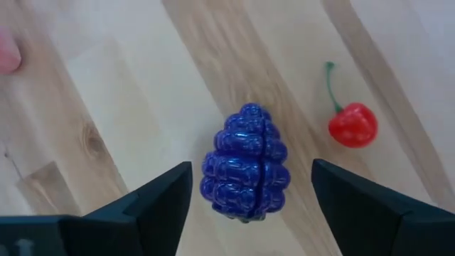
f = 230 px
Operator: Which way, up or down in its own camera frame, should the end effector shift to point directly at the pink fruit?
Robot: up
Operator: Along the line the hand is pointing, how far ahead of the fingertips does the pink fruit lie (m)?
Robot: 0.077 m
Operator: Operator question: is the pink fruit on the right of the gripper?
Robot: no
